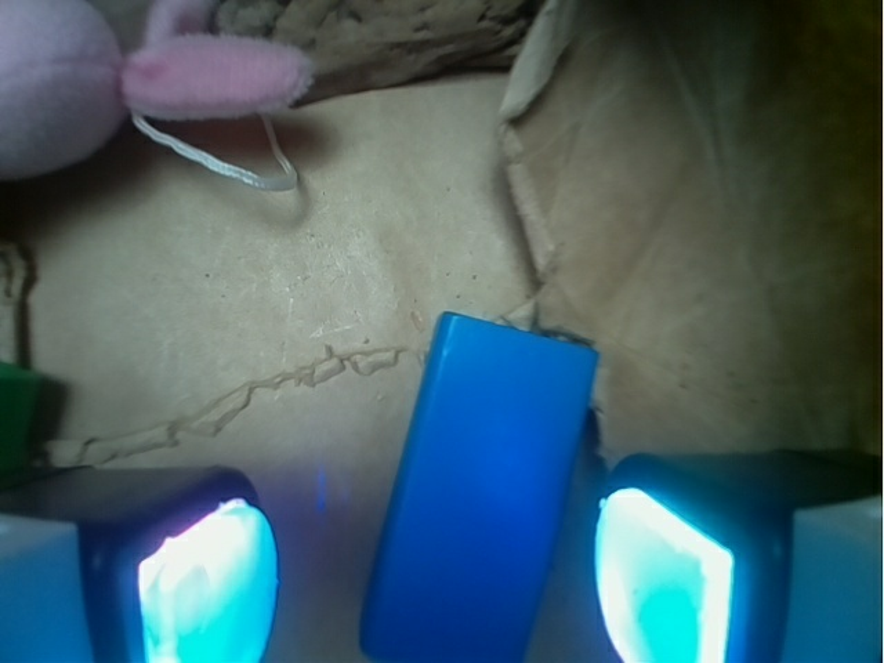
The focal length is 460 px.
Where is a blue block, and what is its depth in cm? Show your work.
Pixel: (479, 491)
Endpoints: (396, 481), (560, 523)
Span in pixels = √((560 - 396)² + (523 - 481)²) = 169 px
Actual span ≈ 3.0 cm
Distance = focal length · actual span / span in pixels = 460 · 3.0 / 169 = 8.2 cm
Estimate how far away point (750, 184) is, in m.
0.094
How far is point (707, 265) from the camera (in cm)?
9.6
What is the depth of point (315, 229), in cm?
9.1
